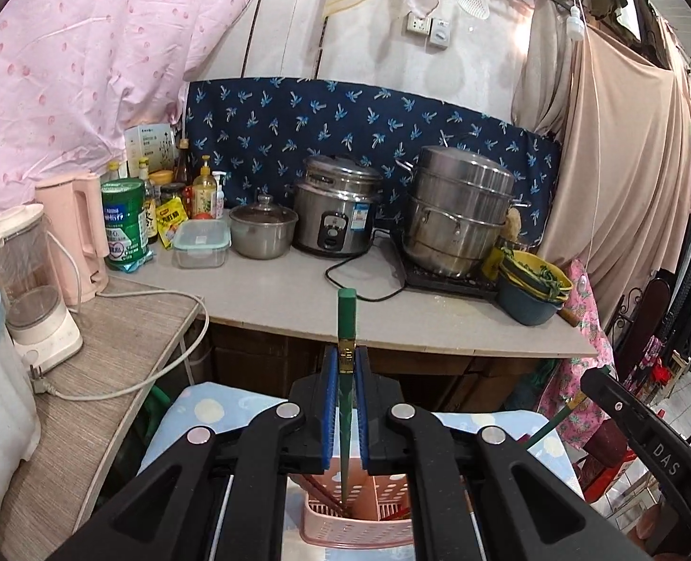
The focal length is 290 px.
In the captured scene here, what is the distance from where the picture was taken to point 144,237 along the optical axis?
58.6 centimetres

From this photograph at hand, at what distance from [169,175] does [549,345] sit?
122.6 cm

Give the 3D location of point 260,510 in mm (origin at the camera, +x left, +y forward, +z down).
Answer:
(16, 42, 45)

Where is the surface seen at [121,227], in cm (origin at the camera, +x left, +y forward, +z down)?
(50.3, 50.5, -11.8)

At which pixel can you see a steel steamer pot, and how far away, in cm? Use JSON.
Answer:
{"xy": [459, 207], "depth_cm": 64.5}

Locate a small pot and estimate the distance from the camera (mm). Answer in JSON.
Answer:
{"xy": [262, 226], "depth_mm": 695}

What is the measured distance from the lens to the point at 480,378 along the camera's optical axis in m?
0.79

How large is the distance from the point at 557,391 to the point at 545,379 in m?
0.07

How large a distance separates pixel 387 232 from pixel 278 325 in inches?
26.50

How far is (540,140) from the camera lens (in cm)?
84.7

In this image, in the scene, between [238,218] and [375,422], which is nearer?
[375,422]

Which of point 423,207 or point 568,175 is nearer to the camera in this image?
point 423,207

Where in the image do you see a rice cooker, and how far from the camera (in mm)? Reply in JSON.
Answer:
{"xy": [338, 207], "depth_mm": 735}

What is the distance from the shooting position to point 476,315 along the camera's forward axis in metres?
0.69

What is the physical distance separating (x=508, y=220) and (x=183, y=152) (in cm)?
104.3

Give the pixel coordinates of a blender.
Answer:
(32, 283)

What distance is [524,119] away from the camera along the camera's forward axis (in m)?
0.89

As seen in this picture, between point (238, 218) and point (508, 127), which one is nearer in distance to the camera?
point (238, 218)

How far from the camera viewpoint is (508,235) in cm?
80.8

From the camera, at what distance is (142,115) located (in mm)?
642

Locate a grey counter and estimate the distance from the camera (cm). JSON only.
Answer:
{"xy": [297, 302], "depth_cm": 60.9}

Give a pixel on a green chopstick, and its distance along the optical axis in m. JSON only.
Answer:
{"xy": [346, 321], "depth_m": 0.112}

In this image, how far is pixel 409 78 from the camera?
0.88 meters
